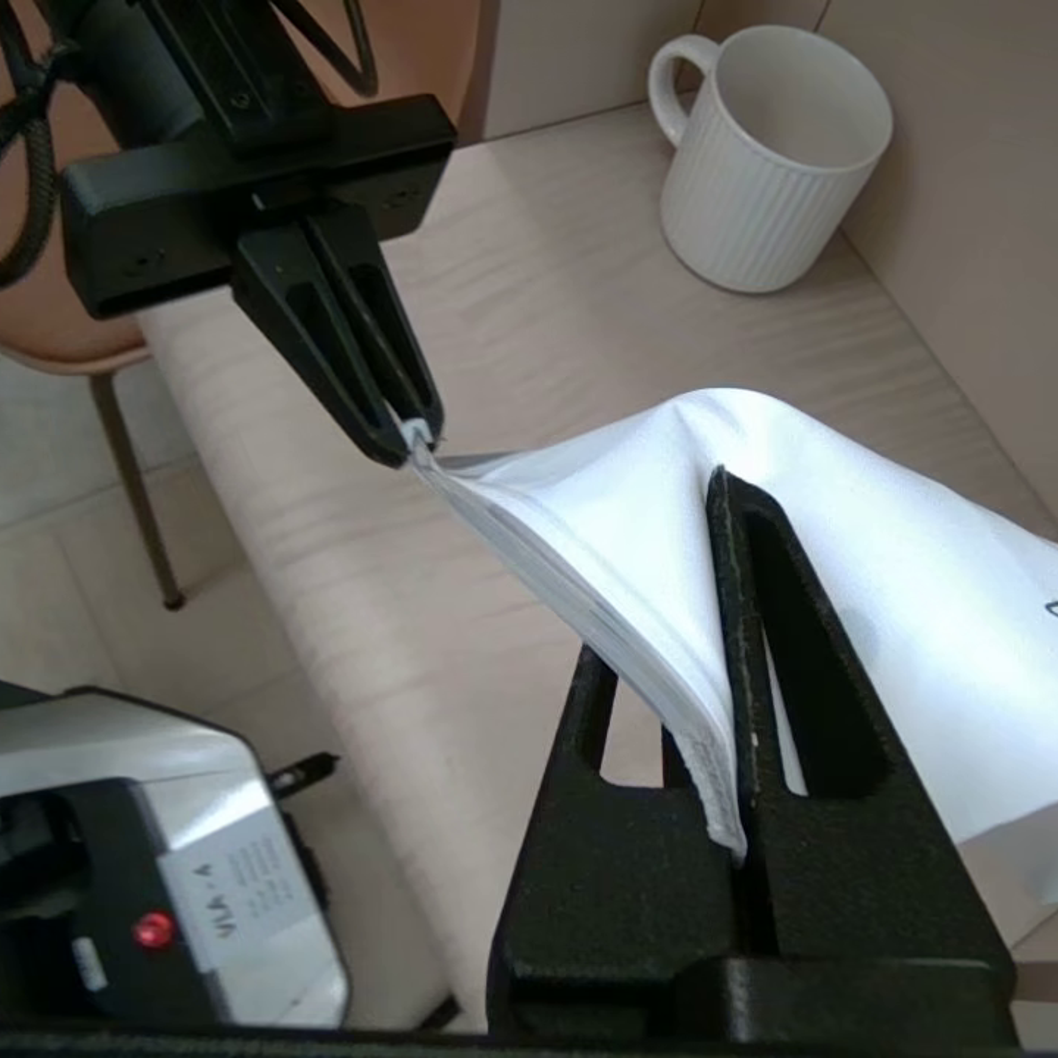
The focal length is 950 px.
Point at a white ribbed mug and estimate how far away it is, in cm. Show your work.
Pixel: (769, 160)
Endpoints: (669, 168), (887, 147)
Apparent span = √((887 - 669)² + (168 - 147)²) = 219 px
Actual span ≈ 10.7 cm
Depth = focal length · actual span / apparent span = 950 · 10.7 / 219 = 46.4 cm
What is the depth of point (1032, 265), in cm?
45.1
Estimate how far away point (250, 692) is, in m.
1.180
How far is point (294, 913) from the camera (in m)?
0.828
